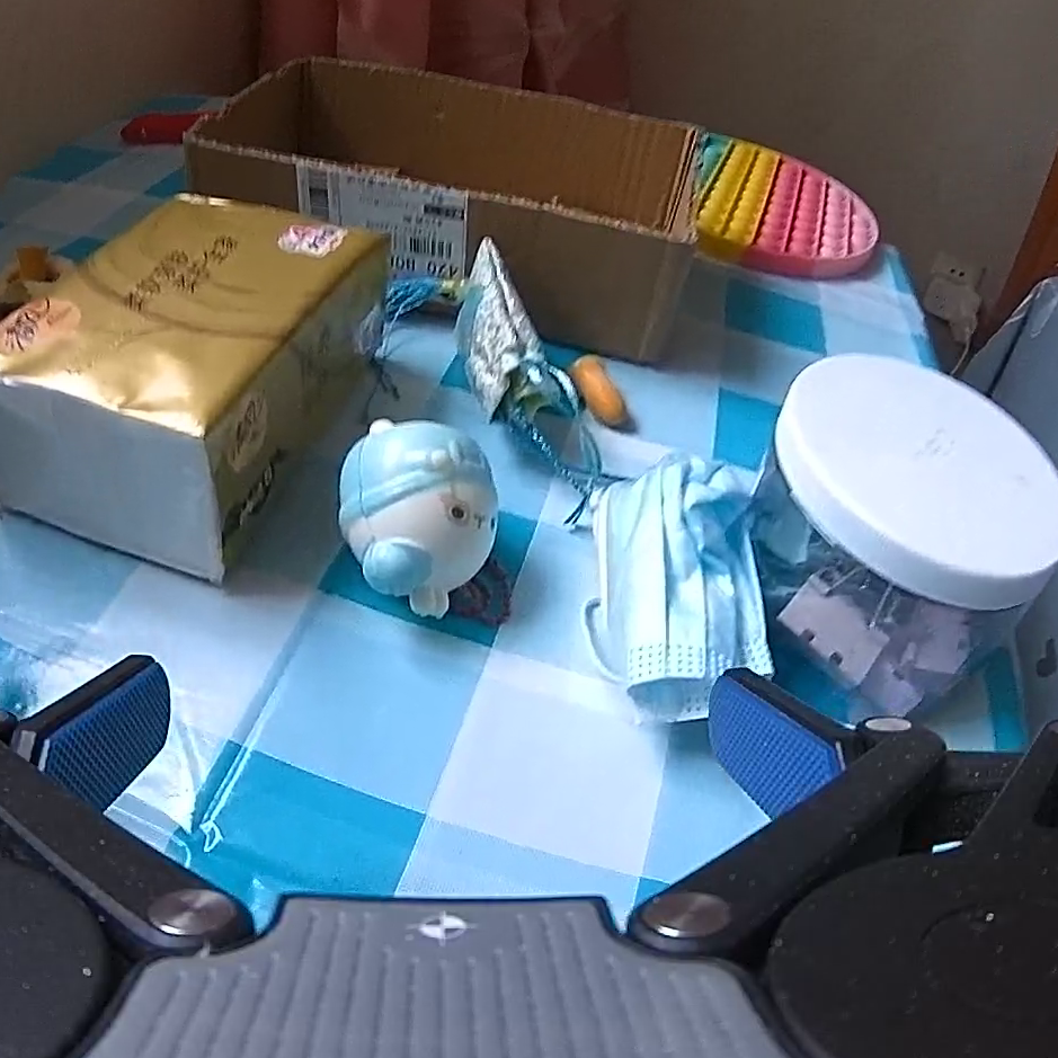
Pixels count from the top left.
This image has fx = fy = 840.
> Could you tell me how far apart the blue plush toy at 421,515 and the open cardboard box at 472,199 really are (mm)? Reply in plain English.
The distance from the blue plush toy at 421,515 to the open cardboard box at 472,199 is 158 millimeters.
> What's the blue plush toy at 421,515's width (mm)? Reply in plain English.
Edge to edge, the blue plush toy at 421,515 spans 45 millimeters.
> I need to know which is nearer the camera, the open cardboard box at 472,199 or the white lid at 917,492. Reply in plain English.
Depth-wise, of the open cardboard box at 472,199 and the white lid at 917,492, the nearer is the white lid.
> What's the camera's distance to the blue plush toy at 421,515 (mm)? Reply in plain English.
The distance between the lens and the blue plush toy at 421,515 is 226 millimeters.
